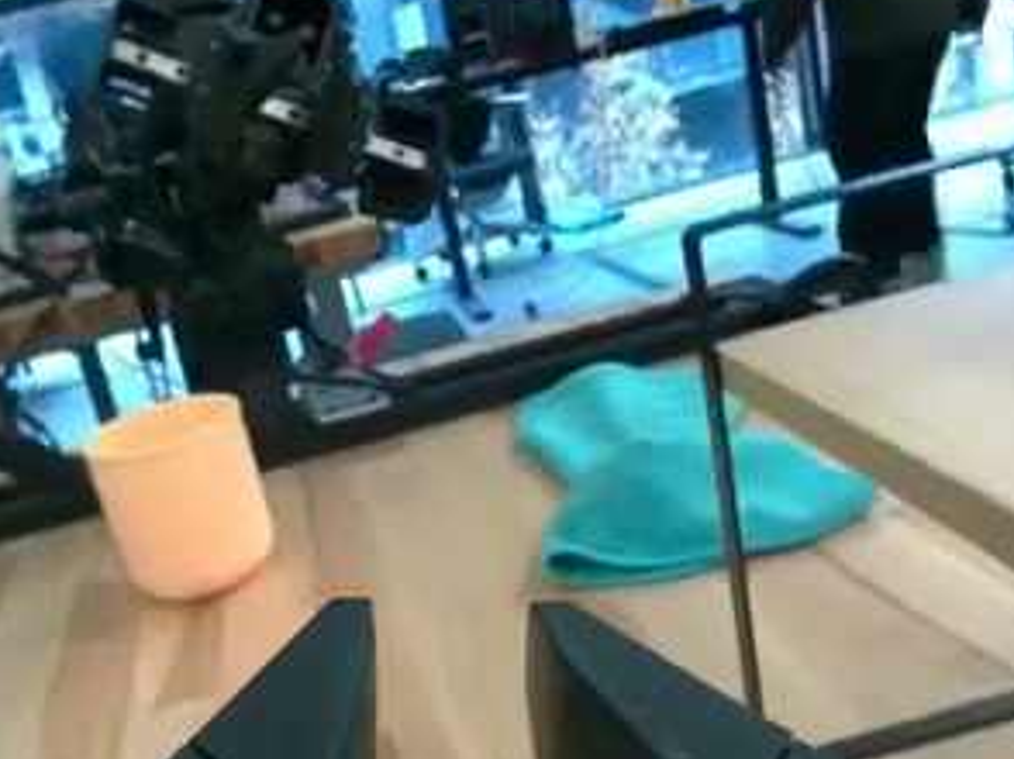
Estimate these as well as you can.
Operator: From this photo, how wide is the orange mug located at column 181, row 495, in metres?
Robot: Approximately 0.082 metres.
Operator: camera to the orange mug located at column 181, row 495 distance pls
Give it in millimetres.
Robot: About 571 millimetres.
